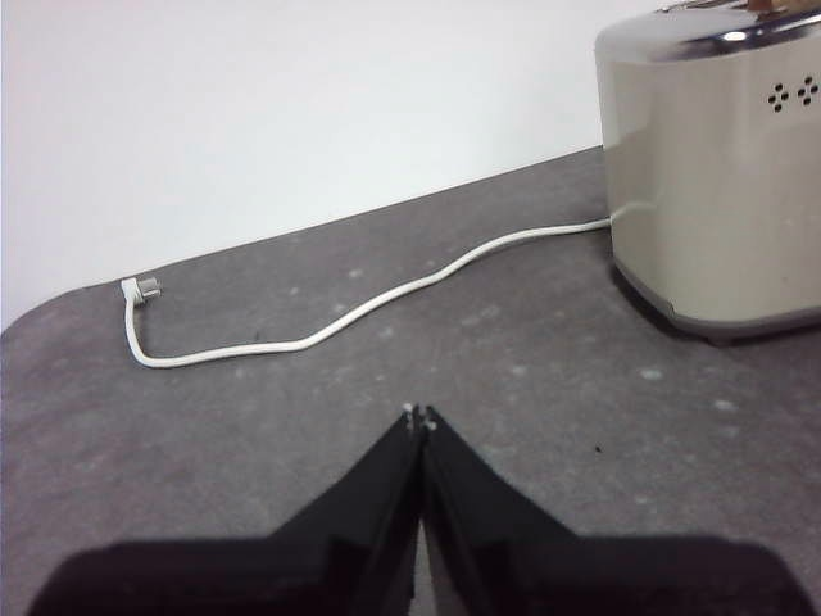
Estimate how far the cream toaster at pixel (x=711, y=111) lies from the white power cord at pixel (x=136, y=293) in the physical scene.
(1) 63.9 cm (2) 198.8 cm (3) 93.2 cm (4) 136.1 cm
1
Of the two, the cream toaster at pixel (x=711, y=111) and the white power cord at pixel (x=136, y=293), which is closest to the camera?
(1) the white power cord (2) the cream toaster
2
